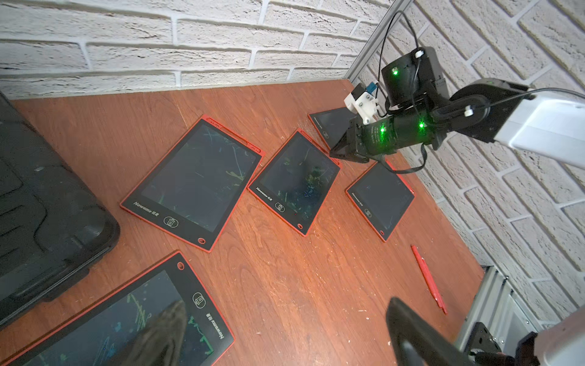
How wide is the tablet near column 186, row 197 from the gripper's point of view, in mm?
142 millimeters
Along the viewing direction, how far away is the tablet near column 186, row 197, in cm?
33.6 centimeters
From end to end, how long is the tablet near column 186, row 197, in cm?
21.7 centimeters
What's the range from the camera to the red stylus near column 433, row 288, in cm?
46.4 centimeters
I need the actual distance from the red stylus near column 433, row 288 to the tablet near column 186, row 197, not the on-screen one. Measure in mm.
551 millimeters
